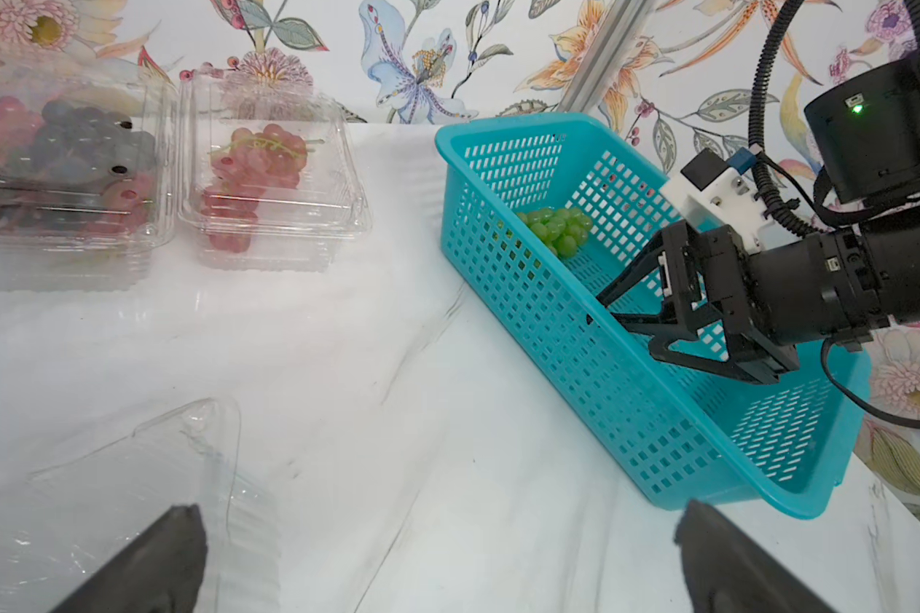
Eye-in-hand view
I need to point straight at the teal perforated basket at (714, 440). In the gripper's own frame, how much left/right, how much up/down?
Shift 6.1 inches right and 4.9 inches down.
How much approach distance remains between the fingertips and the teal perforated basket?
Around 5.6 inches to go.
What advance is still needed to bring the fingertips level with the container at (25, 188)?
Estimated 7.4 inches.
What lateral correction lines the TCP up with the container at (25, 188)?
Roughly 8.9 inches left.
